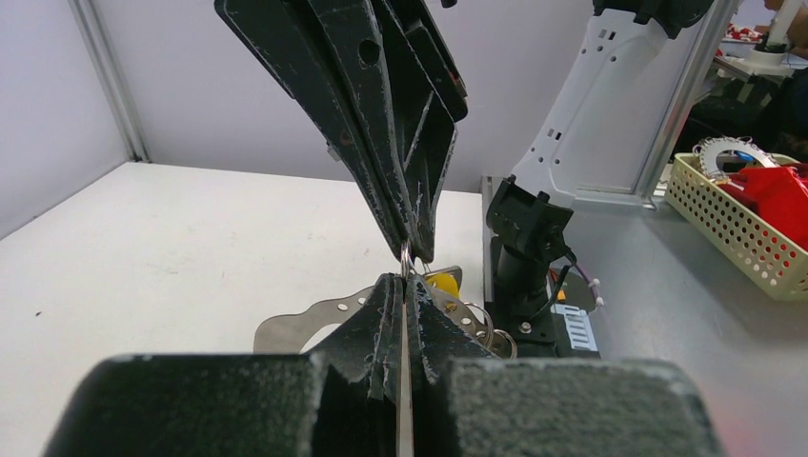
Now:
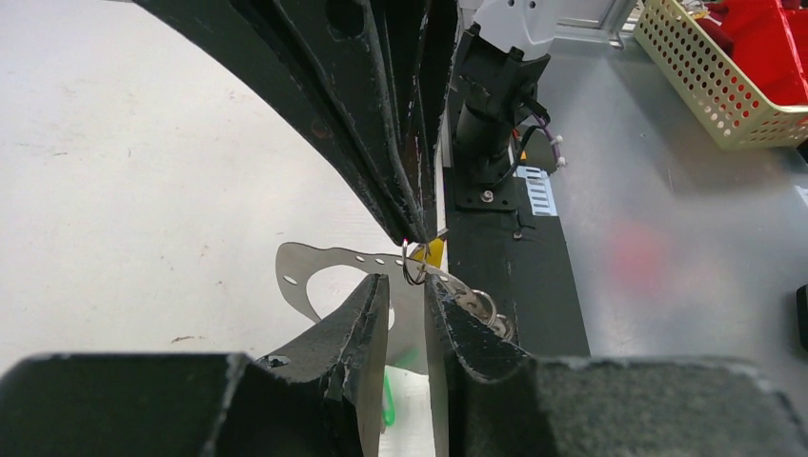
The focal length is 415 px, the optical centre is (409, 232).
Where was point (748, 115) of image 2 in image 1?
[789, 265]
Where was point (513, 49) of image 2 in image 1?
[540, 193]
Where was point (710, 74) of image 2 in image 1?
[742, 229]
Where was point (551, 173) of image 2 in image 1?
[590, 312]
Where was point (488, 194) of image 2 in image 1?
[526, 326]
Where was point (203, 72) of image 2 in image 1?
[291, 220]
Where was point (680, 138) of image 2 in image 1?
[724, 287]
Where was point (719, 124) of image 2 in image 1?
[763, 274]
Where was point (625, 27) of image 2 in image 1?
[656, 193]
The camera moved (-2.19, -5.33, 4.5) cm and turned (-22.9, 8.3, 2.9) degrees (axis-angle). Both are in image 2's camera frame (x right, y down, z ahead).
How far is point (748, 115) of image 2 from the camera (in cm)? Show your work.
Same point in image 1: (789, 265)
Lens distortion: small
Without the rotation = (789, 265) rotated by (22.9, -8.3, -2.9) degrees = (705, 83)
Shift in x = 705 - 748 = -43 px
Pixels from centre = 705 - 409 = 296 px
Depth = (focal length × move right - pixels from centre × move ahead) / shift = (415 × (-2.19) - 296 × 4.5) / (-43) = (-908.85 - 1332) / (-43) = -2240.85 / (-43) = 52.1 cm
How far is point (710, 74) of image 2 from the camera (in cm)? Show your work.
Same point in image 1: (742, 229)
Lens distortion: small
Without the rotation = (742, 229) rotated by (22.9, -8.3, -2.9) degrees = (672, 46)
Shift in x = 672 - 710 = -38 px
Pixels from centre = 672 - 409 = 263 px
Depth = (focal length × move right - pixels from centre × move ahead) / shift = (415 × (-2.19) - 263 × 4.5) / (-38) = (-908.85 - 1183.5) / (-38) = -2092.35 / (-38) = 55.1 cm
